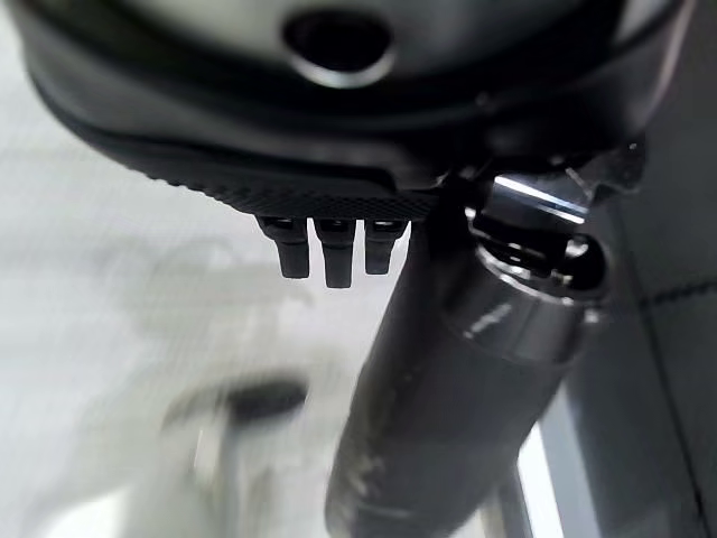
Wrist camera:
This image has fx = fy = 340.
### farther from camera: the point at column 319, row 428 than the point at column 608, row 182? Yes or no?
Yes

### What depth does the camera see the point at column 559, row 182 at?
65 mm

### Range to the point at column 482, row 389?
74 mm

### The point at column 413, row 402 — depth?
84 mm

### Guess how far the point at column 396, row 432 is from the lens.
91 mm

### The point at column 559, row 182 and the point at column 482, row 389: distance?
45 mm

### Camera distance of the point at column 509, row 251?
68 mm

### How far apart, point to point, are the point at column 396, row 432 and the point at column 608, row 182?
77 mm

